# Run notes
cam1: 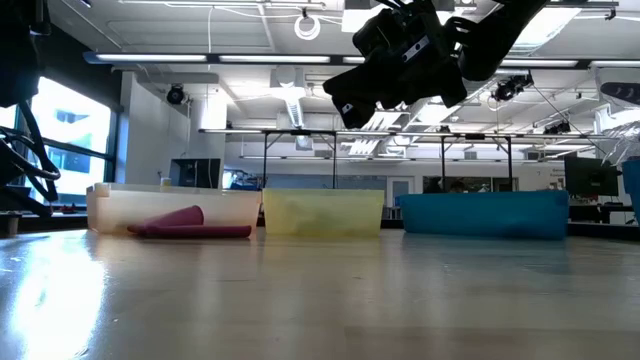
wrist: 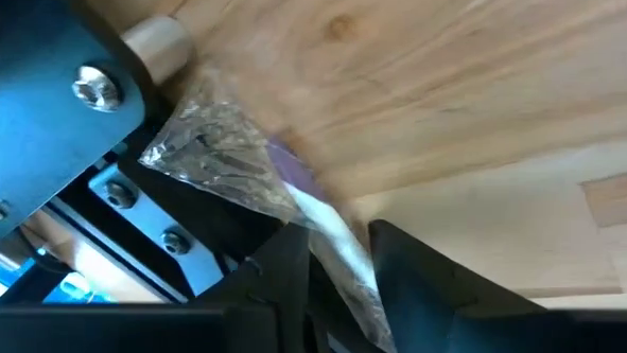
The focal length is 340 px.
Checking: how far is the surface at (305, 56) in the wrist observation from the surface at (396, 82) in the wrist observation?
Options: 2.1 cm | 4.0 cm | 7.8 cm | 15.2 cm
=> 2.1 cm
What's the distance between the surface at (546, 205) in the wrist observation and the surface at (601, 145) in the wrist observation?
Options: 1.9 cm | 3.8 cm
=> 1.9 cm
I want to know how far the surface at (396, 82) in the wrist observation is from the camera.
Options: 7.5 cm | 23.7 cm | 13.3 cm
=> 7.5 cm
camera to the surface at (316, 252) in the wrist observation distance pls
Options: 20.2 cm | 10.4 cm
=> 10.4 cm
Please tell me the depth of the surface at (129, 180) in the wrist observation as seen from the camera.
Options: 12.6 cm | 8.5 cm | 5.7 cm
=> 8.5 cm
